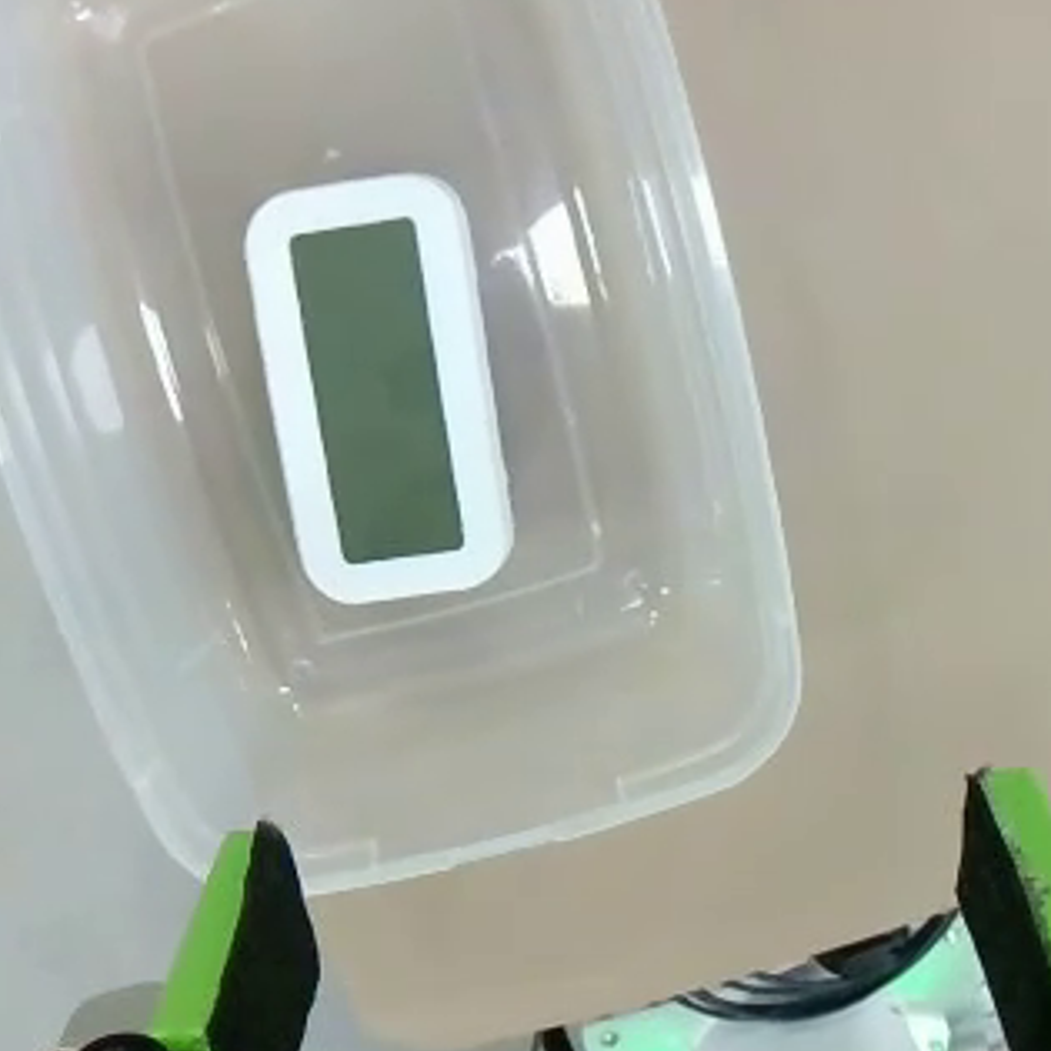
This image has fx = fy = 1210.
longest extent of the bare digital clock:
14 centimeters
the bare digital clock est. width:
7 centimeters
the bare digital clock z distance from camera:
38 centimeters
